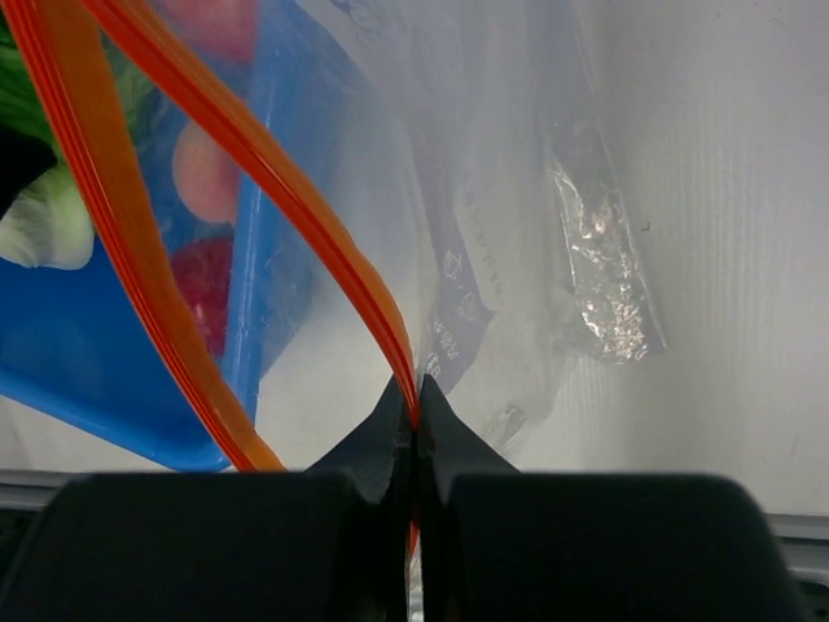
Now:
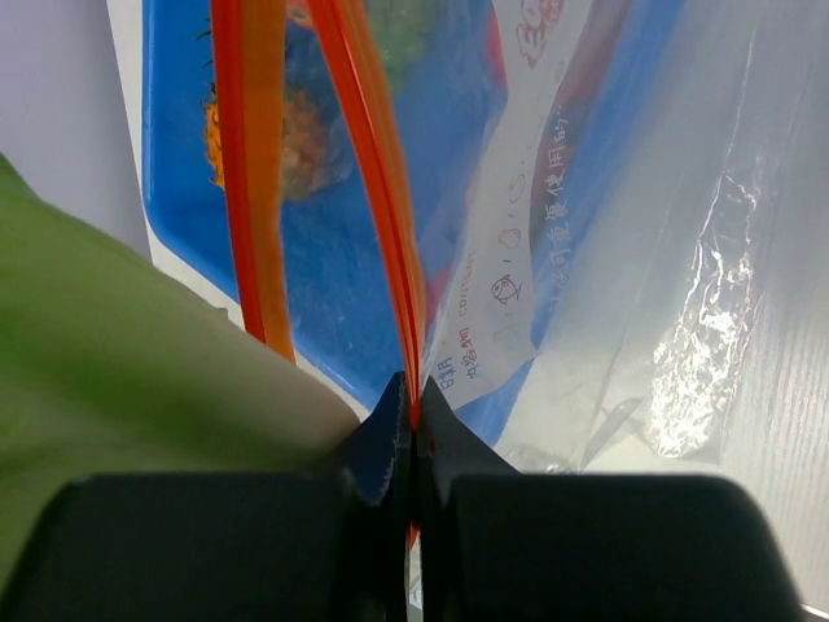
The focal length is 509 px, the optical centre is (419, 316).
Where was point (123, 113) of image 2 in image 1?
out of view
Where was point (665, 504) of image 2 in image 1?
on the gripper
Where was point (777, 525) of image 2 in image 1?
[532, 439]
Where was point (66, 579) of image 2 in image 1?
on the gripper
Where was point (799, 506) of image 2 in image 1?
[544, 417]
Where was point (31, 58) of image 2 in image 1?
out of view
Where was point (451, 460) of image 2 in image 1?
on the gripper
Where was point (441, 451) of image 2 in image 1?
on the gripper
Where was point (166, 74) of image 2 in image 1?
out of view
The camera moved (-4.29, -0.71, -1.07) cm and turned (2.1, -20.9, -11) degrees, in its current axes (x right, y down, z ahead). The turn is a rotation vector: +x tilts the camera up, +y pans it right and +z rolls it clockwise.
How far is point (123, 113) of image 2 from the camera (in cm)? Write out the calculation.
Same point in image 1: out of view, so can't triangulate
Estimated depth: about 74.7 cm
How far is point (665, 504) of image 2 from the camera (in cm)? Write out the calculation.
Same point in image 1: it moves with the camera, so can't triangulate
Estimated depth: about 3.3 cm
